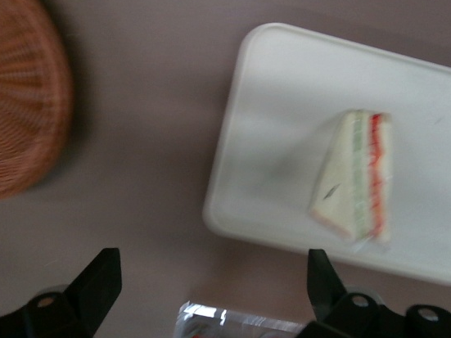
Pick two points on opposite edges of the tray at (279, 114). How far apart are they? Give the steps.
True size: about 27.4 cm
Edge pixels: (343, 261), (390, 52)
Size in the image = sqrt((390 - 343)^2 + (261 - 52)^2) = 214 px
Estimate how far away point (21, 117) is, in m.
0.370
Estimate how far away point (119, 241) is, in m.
0.442
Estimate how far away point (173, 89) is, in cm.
36.7
